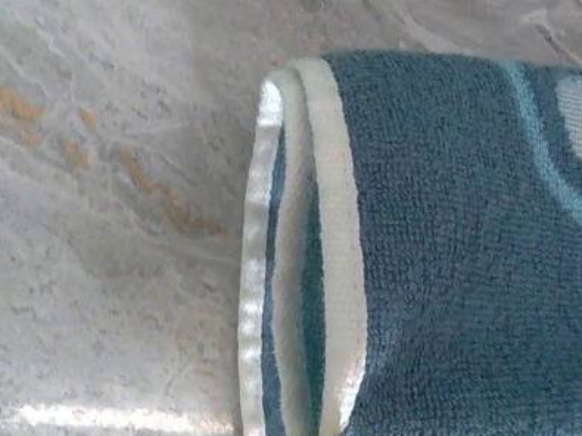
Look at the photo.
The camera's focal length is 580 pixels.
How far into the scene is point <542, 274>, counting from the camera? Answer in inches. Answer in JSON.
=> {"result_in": 4.6}
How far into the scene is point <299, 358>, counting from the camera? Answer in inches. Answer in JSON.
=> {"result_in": 4.7}
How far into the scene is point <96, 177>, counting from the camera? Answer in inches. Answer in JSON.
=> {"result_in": 6.0}
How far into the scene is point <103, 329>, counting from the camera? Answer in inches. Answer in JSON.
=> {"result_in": 6.1}
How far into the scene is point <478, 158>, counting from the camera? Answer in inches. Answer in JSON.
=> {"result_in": 4.7}
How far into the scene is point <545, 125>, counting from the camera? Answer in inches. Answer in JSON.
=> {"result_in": 5.1}
